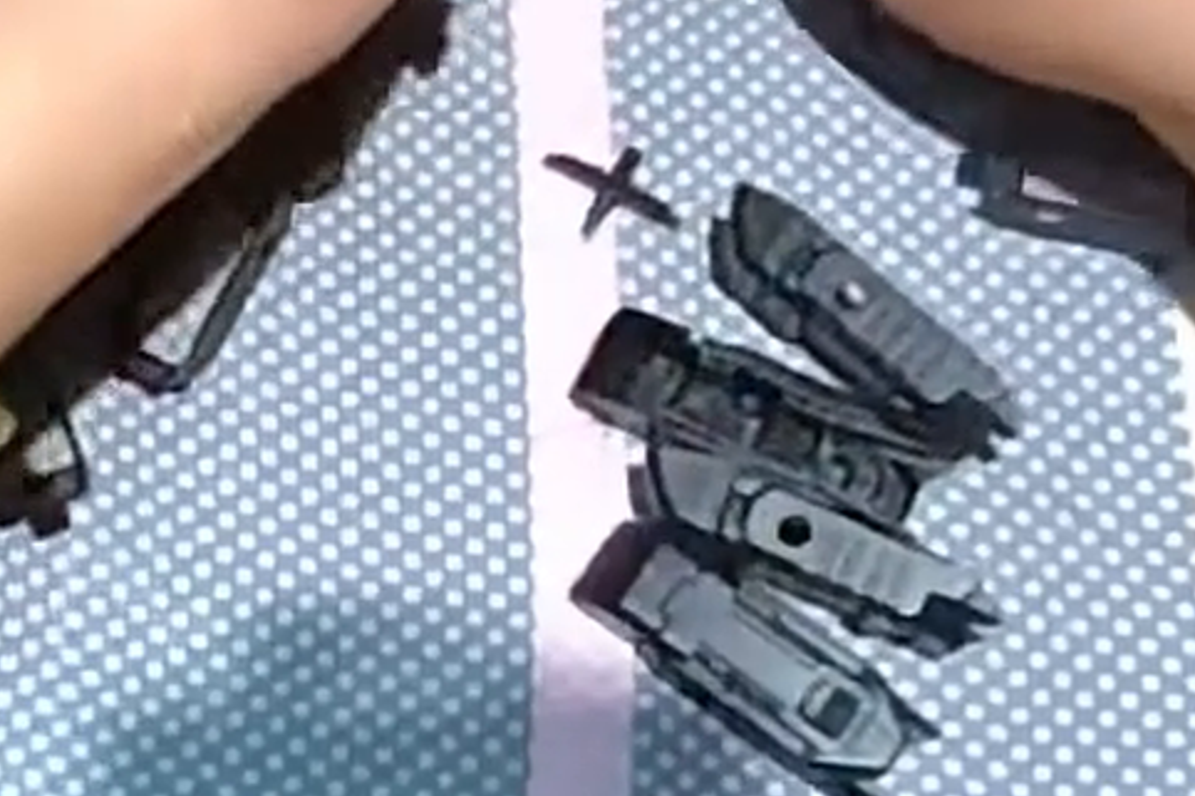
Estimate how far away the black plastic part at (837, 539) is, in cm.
32.4
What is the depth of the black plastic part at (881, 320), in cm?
33.3
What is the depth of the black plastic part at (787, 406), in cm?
33.4
